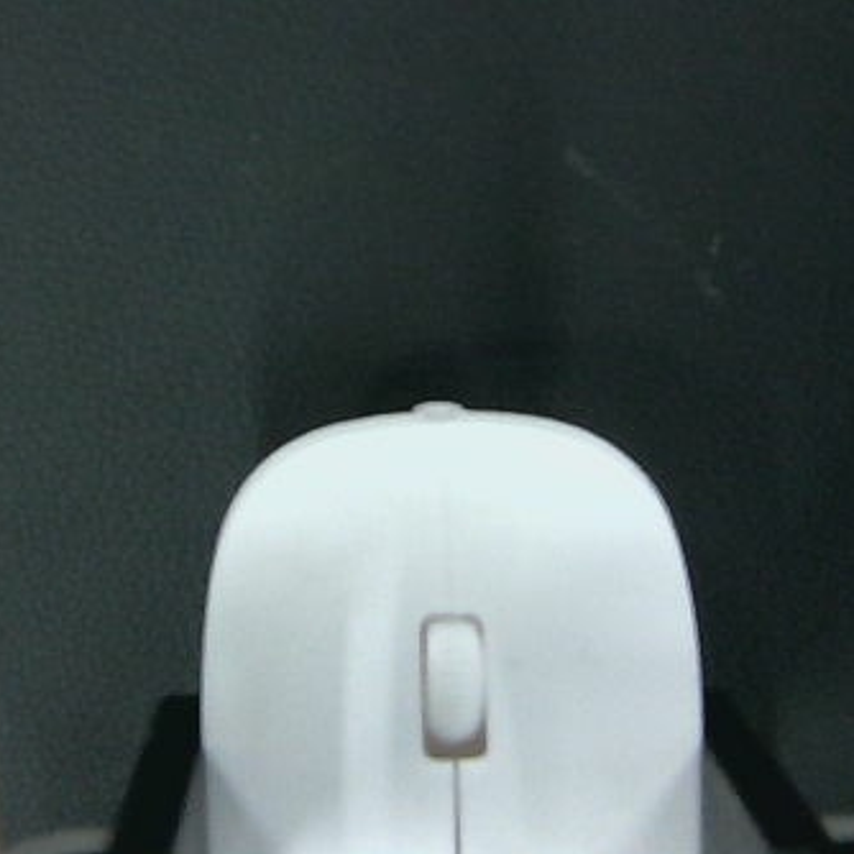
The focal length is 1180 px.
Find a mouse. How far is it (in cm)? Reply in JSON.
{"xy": [453, 645], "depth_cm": 13.6}
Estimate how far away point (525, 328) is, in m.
0.155
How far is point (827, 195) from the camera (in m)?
0.151
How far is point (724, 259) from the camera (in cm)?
15.2
